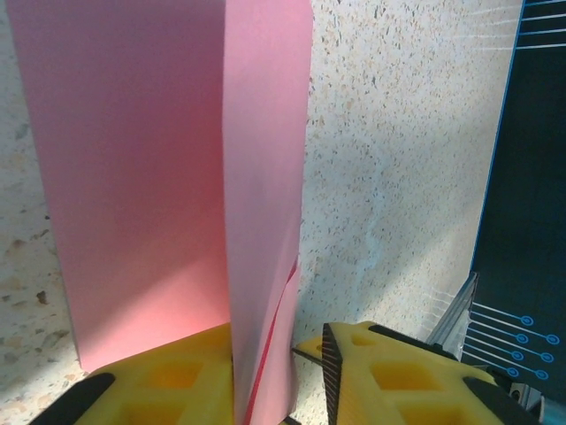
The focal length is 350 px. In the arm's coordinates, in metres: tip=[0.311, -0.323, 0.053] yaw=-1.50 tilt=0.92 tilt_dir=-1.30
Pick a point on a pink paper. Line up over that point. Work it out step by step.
Pink paper: pixel (122, 75)
Going straight down, the gripper lands at: (197, 291)
Offset right in the image ≈ -0.016 m
Offset up in the image ≈ 0.067 m
Image right, in the arm's axes = (cos(yaw), sin(yaw)) = (cos(-1.50), sin(-1.50)) = (0.071, -0.997)
Image up, in the arm's axes = (-sin(yaw), cos(yaw)) = (0.997, 0.071)
Move = offset right × image right + offset up × image up = -0.016 × (0.071, -0.997) + 0.067 × (0.997, 0.071) = (0.066, 0.021) m
Goal = tip + move = (0.311, -0.323) + (0.066, 0.021) = (0.377, -0.302) m
Length of the move = √(0.066² + 0.021²) = 0.069 m
Lined up before the move (within 0.02 m)? 0.069 ≥ 0.02, so no
